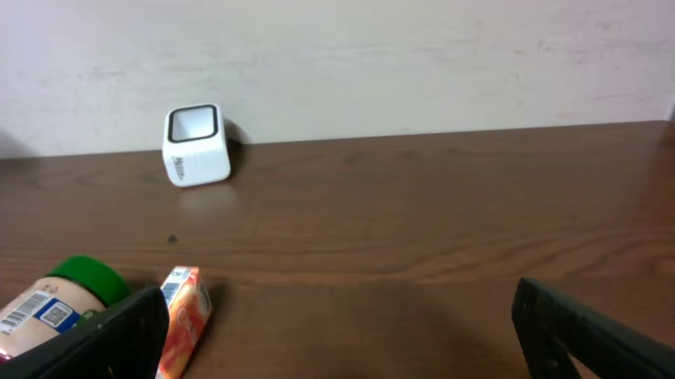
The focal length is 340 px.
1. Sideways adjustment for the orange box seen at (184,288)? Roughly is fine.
11 centimeters left
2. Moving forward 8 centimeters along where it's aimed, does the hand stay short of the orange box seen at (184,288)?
Yes
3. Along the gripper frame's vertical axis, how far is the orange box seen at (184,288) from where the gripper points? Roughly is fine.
10 centimeters down
